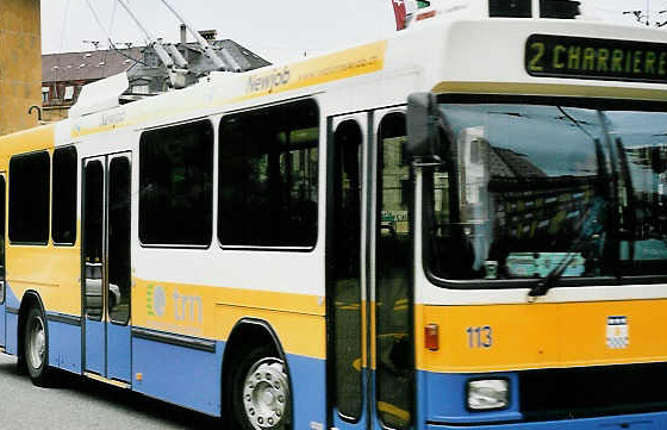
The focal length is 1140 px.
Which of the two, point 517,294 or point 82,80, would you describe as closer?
point 517,294

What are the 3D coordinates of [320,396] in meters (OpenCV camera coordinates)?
(-0.08, 1.22, 7.71)

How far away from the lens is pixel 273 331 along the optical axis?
832cm

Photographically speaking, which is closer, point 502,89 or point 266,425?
point 502,89

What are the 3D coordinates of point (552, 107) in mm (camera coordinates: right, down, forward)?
(1296, -636, 6891)

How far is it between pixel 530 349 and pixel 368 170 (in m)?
1.55

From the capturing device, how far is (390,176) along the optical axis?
7088 mm

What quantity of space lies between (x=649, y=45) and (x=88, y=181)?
6453mm

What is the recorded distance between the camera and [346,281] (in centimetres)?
750

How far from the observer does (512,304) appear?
6.61 meters

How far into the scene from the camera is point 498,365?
6.55 m

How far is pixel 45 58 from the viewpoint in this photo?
47.0 m

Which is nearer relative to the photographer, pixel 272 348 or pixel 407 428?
pixel 407 428

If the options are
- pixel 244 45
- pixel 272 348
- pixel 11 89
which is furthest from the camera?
pixel 11 89

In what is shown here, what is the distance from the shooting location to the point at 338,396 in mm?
7553

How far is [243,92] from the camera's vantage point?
351 inches

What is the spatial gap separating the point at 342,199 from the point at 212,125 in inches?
82.7

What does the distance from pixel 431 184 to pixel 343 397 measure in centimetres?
169

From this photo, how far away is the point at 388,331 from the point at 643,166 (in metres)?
1.85

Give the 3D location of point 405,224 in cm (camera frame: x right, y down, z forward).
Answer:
(43, 6, 685)

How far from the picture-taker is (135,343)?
10.6 m

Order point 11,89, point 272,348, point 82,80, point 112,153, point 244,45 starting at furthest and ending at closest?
point 82,80 → point 11,89 → point 244,45 → point 112,153 → point 272,348

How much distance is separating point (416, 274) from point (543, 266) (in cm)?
74
